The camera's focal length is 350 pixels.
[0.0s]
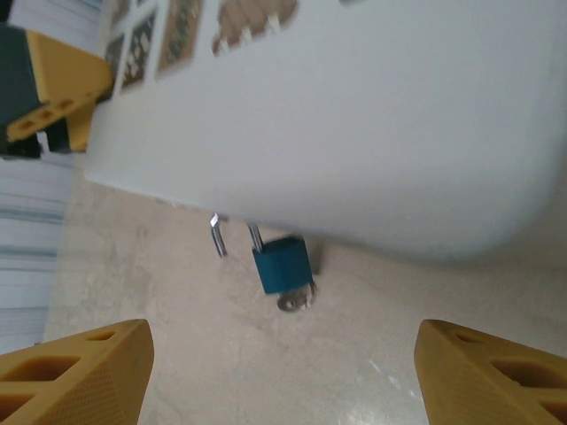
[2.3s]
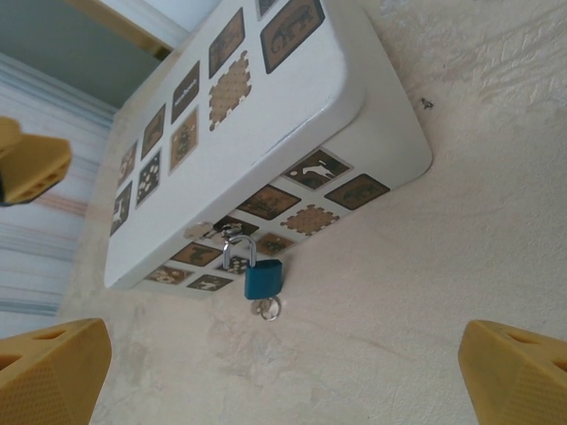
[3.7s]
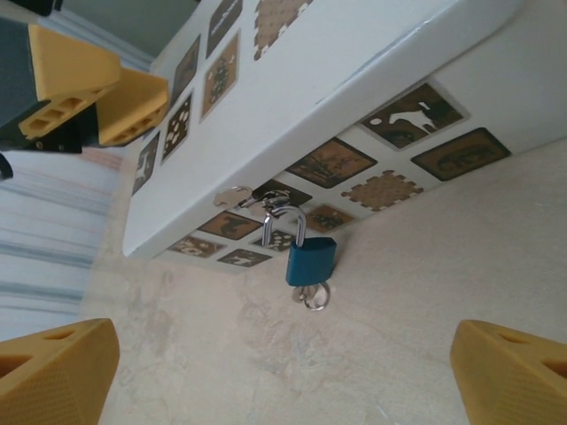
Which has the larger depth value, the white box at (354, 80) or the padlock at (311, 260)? The farther one is the padlock.
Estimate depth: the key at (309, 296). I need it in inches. Maybe 8.0in.
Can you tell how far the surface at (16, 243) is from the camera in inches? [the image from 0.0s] Looks like 25.6in.
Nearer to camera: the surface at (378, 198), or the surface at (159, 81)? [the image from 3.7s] The surface at (378, 198) is in front.
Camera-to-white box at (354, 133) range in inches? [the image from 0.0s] It's roughly 2.5in from the lens.
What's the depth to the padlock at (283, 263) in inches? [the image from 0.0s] Close to 6.2in.
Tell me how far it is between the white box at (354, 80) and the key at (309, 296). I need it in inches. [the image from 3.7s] Around 5.4in.
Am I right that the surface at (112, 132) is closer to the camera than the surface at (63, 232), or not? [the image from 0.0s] Yep.
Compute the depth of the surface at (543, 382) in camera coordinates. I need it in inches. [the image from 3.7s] The surface at (543, 382) sits about 2.5in away.
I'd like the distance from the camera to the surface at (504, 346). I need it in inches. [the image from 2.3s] Around 3.0in.
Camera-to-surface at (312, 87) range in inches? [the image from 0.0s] The surface at (312, 87) sits about 2.9in away.
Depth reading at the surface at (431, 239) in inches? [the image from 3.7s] Estimated at 6.1in.
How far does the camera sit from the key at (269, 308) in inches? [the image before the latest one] About 9.8in from the camera.
